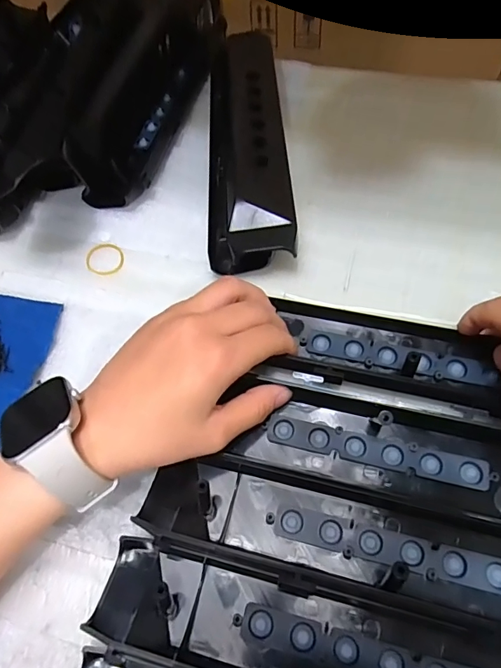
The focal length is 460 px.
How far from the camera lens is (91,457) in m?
0.22

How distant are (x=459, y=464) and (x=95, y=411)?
0.677 feet

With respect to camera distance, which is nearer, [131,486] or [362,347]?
[131,486]

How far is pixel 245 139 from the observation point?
14.10 inches

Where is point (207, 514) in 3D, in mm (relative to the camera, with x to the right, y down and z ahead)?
(-25, 104, 263)

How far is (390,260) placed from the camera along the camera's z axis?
1.136 ft

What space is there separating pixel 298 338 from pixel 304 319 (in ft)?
0.06

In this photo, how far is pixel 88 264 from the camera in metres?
0.36

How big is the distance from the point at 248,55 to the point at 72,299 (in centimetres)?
27.0

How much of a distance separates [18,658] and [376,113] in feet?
1.58

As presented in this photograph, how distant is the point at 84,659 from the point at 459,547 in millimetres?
202

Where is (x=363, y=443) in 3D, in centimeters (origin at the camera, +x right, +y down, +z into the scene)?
(6.8, 6.6, 27.5)

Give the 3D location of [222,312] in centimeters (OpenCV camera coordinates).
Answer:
(-1.5, -1.2, 24.9)

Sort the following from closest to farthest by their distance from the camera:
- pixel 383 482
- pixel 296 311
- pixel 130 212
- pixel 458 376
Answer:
1. pixel 383 482
2. pixel 458 376
3. pixel 296 311
4. pixel 130 212

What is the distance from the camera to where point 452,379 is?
29.2cm

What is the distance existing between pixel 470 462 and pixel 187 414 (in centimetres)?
16.6

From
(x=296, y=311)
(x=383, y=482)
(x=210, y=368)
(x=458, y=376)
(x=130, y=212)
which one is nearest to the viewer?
(x=210, y=368)

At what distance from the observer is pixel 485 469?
26.2cm

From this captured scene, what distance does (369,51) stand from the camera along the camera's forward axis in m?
0.88

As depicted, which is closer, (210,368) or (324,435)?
(210,368)

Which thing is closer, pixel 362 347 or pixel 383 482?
pixel 383 482

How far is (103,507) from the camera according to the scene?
270 millimetres

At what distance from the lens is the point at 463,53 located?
87.8 cm
